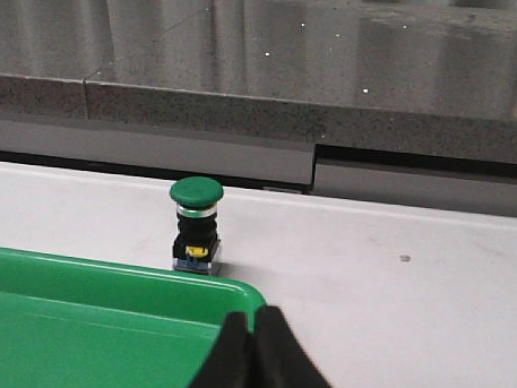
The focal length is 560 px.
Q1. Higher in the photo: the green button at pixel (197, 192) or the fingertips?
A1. the green button at pixel (197, 192)

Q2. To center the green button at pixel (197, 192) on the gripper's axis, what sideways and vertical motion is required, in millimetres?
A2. left: 40 mm; down: 62 mm

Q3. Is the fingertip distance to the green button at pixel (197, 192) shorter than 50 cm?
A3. yes

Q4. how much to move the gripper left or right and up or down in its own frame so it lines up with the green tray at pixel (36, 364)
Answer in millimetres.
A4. left: 134 mm; down: 145 mm

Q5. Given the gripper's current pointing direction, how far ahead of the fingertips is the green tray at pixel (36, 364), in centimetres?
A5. 18.8 cm

